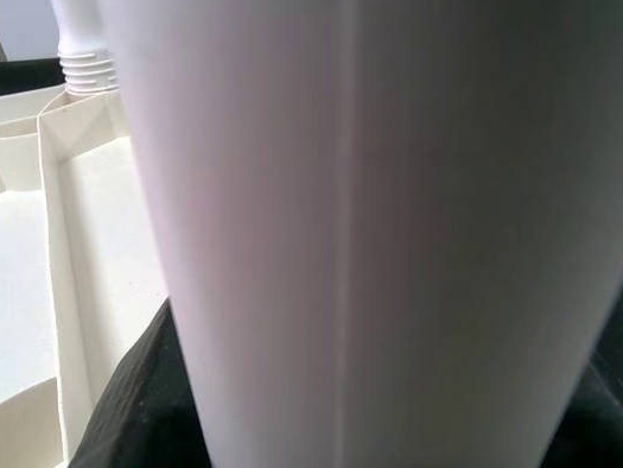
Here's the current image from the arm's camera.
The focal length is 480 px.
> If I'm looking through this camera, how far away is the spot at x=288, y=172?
1.8 in
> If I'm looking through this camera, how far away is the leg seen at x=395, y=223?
1.9 in
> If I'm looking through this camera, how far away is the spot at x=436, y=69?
1.6 in
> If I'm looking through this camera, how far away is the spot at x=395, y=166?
1.8 in
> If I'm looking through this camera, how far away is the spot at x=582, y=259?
2.3 in
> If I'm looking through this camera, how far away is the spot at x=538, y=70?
1.7 in
